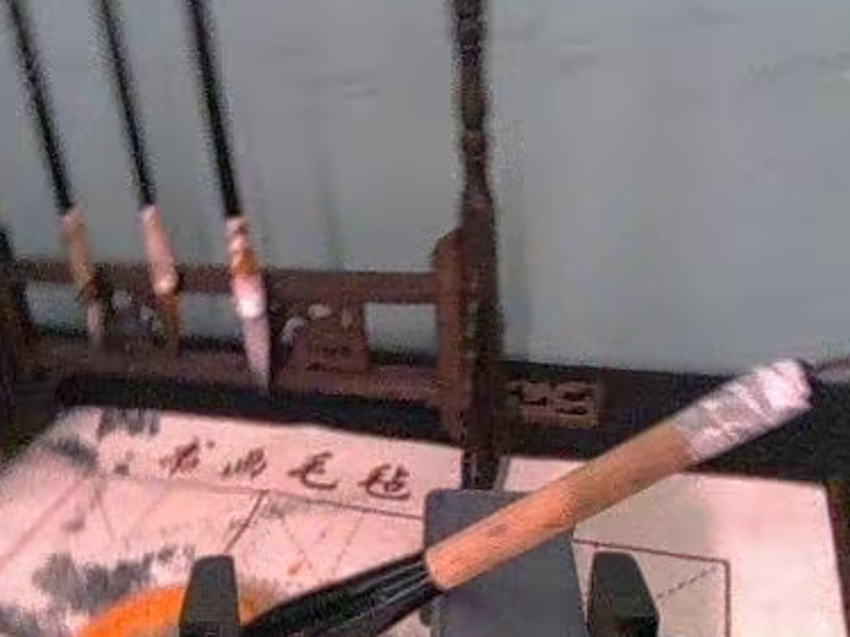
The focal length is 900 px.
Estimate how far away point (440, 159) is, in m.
0.476
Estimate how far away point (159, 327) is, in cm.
42.4
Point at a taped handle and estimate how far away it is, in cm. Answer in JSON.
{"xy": [765, 400], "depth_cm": 22.2}
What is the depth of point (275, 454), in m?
0.446
